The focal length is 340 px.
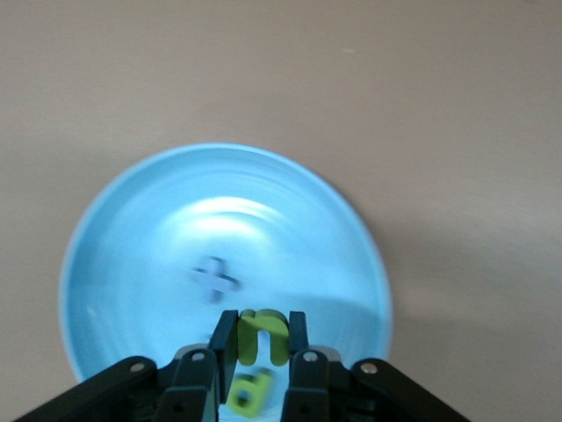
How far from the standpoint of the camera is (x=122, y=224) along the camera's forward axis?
0.717 ft

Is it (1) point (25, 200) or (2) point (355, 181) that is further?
(1) point (25, 200)

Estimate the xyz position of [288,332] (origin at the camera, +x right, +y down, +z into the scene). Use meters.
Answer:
(0.002, 0.051, 0.148)

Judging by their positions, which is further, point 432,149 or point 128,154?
point 128,154

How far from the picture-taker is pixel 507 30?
206 mm

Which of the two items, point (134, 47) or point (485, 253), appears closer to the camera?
point (485, 253)

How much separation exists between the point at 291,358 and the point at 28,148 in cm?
24.0

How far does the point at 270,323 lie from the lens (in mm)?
146

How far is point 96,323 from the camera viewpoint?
0.221m

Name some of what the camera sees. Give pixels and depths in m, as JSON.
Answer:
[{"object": "small dark blue letter", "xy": [216, 280], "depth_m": 0.221}, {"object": "blue plate", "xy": [133, 263], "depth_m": 0.224}]

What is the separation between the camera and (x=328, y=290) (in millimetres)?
211

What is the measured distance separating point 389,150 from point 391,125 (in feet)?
0.053

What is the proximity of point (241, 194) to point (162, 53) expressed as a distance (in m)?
0.112

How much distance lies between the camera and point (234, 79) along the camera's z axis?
0.224 metres

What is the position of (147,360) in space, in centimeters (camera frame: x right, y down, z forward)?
(-4.6, 4.9, 11.4)

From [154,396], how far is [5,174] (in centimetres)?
22.7

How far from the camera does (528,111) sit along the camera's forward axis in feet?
0.675

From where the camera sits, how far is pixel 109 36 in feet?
0.762
